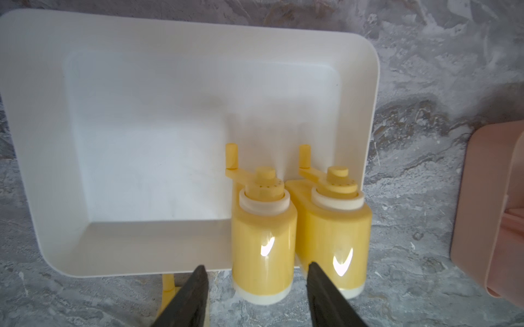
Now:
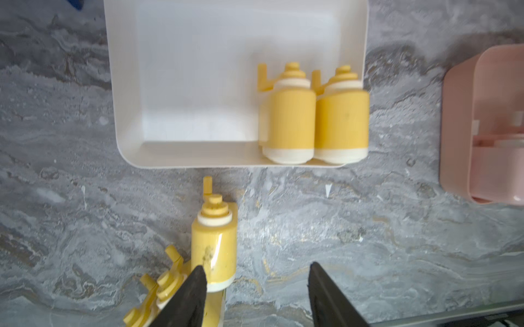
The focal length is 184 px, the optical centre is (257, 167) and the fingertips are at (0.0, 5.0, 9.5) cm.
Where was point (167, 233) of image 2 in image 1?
[127, 317]
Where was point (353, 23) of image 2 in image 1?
[359, 82]
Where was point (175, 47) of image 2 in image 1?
[119, 109]
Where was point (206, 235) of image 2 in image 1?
out of view
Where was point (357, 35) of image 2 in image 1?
[362, 97]
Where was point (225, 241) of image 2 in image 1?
out of view
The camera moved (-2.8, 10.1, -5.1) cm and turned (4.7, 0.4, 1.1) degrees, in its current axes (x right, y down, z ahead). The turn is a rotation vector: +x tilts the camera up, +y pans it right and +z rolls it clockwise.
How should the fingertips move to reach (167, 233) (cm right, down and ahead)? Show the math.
In image 1: (127, 317)
Lens distortion: small
Without the rotation = (127, 317) rotated by (-4.7, -0.4, -1.1) degrees = (118, 348)
Disparity in y = 348 − 233 = 115 px
Pixels from centre = 348 − 167 = 181 px
Depth = (focal length × move down − pixels from centre × move ahead) / disparity = (184 × 10.1 − 181 × (-5.1)) / 115 = (1858.4 − (-923.1)) / 115 = 2781.5 / 115 = 24.2 cm
Right of the camera ≈ -11.8 cm
Down from the camera ≈ 8.1 cm
Offset = (right, down, depth) − fingertips = (-11.8, 8.1, 24.2) − (0.0, 5.0, 9.5) = (-11.8, 3.1, 14.7) cm
Between the fingers? no
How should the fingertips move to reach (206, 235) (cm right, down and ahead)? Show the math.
In image 1: out of view, so can't triangulate
Depth ≈ 17.1 cm
Right of the camera ≈ -4.8 cm
Down from the camera ≈ 5.9 cm
Offset = (right, down, depth) − fingertips = (-4.8, 5.9, 17.1) − (0.0, 5.0, 9.5) = (-4.8, 0.9, 7.6) cm
Between the fingers? no
